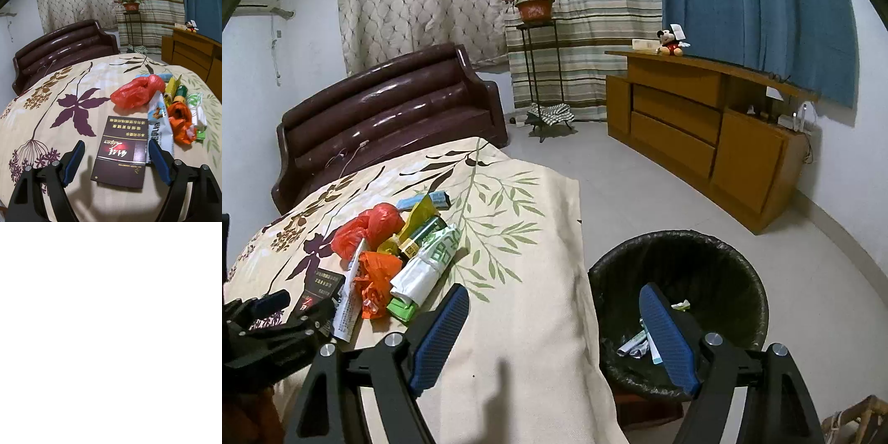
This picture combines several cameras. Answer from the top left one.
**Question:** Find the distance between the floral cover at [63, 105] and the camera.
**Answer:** 21.5 cm

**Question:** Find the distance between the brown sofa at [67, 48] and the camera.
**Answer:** 159.9 cm

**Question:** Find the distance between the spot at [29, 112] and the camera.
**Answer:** 23.3 cm

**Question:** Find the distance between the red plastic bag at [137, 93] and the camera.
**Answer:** 15.4 cm

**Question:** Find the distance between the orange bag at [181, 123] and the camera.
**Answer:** 10.8 cm

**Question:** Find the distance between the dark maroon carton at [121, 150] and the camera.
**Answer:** 10.7 cm

